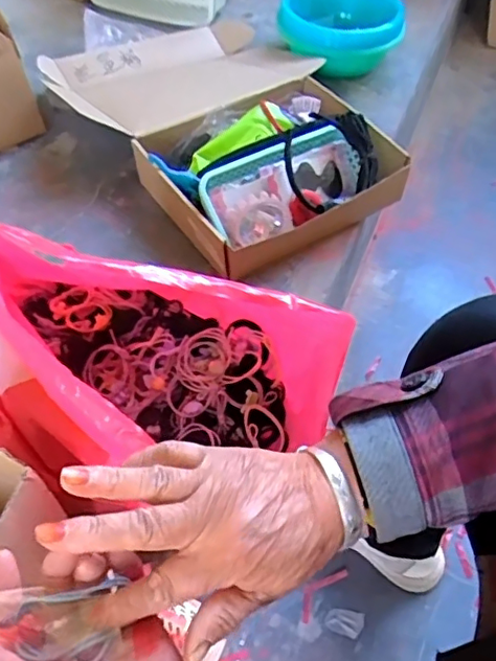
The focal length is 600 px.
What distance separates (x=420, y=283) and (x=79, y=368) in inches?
26.78

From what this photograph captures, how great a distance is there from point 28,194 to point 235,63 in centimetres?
48.0

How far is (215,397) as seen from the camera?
59.9 cm

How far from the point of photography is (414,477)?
32.2cm

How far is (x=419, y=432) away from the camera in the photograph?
1.082 feet

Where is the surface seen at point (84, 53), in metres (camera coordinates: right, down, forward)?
(-0.317, -0.538, 1.197)

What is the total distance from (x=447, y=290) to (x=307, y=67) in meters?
0.493

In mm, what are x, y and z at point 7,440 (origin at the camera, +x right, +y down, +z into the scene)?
(-242, 112, 616)

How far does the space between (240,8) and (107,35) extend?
328mm

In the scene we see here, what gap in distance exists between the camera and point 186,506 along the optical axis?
304 millimetres

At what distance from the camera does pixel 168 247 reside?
3.001ft

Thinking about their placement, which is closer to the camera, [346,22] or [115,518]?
[115,518]

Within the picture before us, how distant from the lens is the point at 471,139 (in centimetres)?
138.4

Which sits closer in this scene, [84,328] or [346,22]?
[84,328]

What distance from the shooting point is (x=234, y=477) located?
1.054 ft

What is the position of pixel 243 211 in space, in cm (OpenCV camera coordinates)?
(-0.5, -15.9, 80.7)

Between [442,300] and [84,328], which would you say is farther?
[442,300]

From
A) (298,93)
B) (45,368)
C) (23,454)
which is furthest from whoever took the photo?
(298,93)

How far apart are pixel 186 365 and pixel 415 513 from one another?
1.121 ft

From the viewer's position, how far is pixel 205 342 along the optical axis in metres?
0.637

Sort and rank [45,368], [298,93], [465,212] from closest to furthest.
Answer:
[45,368]
[298,93]
[465,212]

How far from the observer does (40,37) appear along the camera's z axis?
1.282 m

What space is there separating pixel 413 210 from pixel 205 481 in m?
1.121
